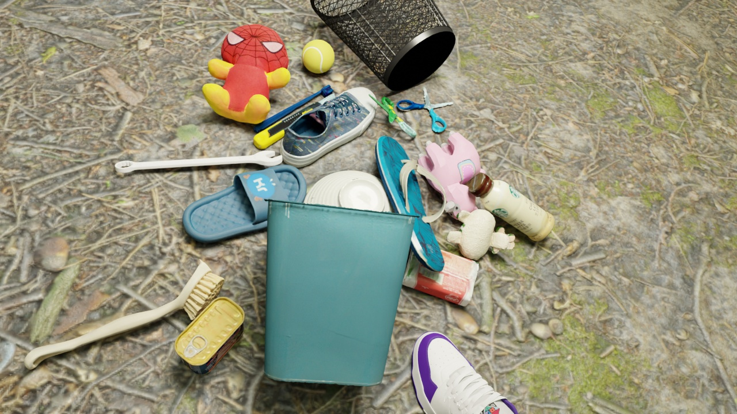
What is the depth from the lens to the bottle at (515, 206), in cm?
92.0
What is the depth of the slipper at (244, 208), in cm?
86.0
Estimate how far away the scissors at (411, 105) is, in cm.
107.6
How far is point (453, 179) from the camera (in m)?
0.927
